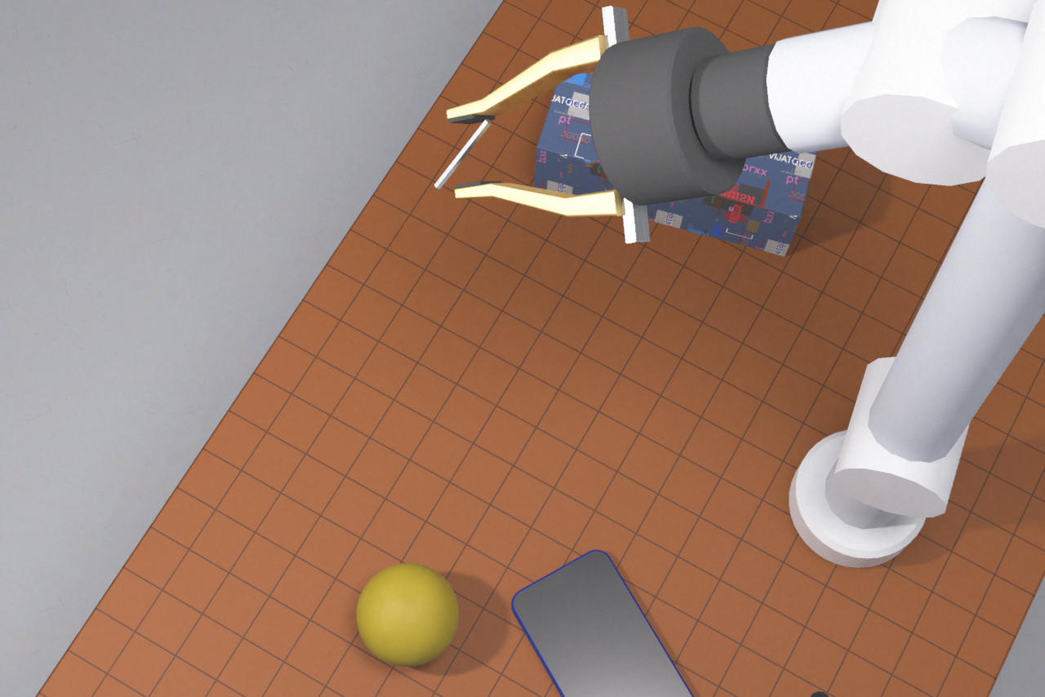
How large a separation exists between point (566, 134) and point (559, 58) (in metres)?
0.35

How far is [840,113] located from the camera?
711 millimetres

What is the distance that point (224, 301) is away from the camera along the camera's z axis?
1.83 meters

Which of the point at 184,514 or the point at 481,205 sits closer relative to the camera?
the point at 184,514

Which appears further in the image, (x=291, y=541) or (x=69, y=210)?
(x=69, y=210)

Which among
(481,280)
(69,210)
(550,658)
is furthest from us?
(69,210)

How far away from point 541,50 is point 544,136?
13.0cm

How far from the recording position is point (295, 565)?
1.11m

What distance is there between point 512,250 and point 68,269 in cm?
82.1

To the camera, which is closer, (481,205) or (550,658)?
(550,658)

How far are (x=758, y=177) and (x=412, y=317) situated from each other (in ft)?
0.87

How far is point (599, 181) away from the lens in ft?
3.85

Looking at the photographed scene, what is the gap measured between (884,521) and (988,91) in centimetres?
48.7

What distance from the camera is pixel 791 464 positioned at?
1.14 m

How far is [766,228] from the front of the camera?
116.7 cm

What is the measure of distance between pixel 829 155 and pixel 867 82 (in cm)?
55.4

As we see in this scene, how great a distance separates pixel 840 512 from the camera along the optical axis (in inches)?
42.70

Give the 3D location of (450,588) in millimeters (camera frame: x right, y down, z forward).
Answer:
(-47, 155, 1061)

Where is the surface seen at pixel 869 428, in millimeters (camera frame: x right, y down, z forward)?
(205, 47, 966)

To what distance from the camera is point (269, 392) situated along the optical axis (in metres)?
1.15

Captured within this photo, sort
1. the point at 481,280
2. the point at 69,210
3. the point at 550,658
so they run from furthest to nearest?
the point at 69,210 → the point at 481,280 → the point at 550,658

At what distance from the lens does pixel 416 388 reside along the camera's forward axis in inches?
45.56

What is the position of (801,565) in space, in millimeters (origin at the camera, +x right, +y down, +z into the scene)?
(190, 148, 1117)
